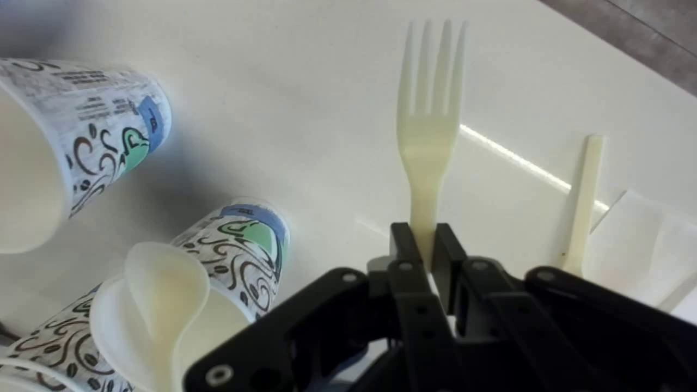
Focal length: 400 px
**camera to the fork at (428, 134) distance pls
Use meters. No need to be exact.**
0.18 m.

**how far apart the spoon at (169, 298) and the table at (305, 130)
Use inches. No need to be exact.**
5 in.

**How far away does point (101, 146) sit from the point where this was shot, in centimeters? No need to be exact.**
20 cm.

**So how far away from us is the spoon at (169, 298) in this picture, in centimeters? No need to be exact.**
18 cm.

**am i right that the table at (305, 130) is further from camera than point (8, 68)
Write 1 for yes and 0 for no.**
1

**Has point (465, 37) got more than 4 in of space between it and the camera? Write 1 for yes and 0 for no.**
1

